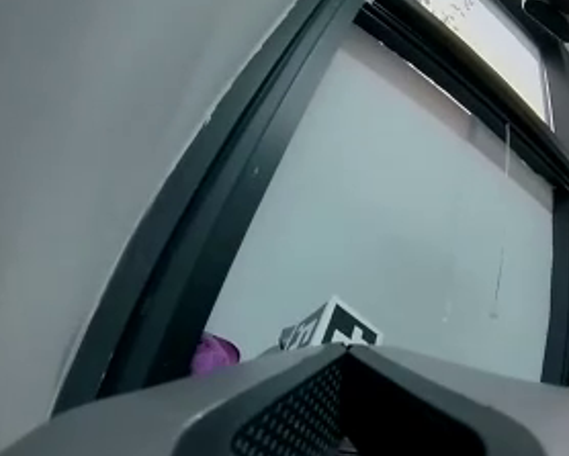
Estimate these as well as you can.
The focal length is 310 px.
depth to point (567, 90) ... 77.5 cm
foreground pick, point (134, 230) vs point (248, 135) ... point (134, 230)
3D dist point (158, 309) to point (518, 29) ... 155.2 cm
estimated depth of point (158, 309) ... 30.8 cm
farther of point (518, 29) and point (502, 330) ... point (518, 29)
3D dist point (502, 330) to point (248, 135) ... 63.8 cm
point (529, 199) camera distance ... 65.9 cm
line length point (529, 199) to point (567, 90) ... 59.1 cm
